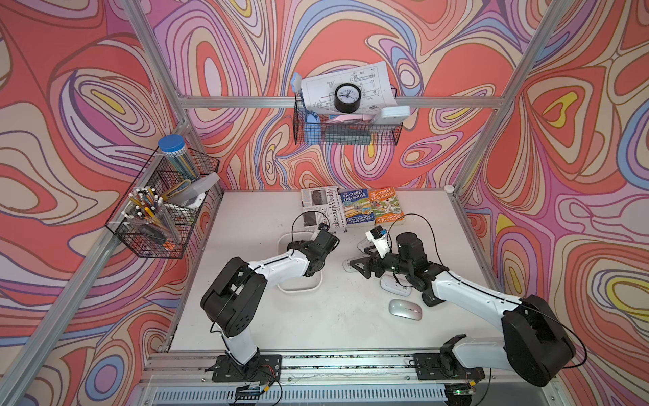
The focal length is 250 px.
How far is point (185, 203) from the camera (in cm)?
75.3
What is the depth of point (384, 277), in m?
0.925
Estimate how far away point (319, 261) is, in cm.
69.2
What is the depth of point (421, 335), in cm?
83.5
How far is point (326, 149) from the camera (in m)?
1.098
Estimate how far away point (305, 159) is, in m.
1.129
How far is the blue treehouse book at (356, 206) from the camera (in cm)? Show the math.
True span ≈ 12.6 cm
Opposite edges: (343, 209), (370, 204)
Span in the image = √((370 − 343)² + (209 − 204)²) = 27 px
Depth = focal length × true span / span in the image = 250 × 12.6 / 27 = 116.7 cm
